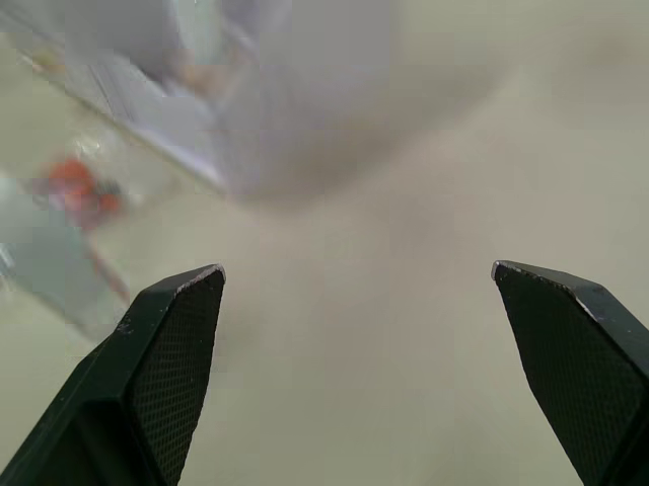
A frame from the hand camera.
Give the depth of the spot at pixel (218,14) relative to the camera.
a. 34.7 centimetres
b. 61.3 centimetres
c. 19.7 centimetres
c.
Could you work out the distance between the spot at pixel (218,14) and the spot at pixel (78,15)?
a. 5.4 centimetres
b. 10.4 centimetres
b.
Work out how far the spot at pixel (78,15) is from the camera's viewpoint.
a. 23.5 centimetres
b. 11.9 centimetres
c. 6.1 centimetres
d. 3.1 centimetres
a.
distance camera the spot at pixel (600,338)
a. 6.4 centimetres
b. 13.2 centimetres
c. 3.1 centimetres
a.
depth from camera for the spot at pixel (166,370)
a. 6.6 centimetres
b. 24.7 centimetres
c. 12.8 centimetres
a.
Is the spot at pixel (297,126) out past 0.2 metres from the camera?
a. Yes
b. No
a.
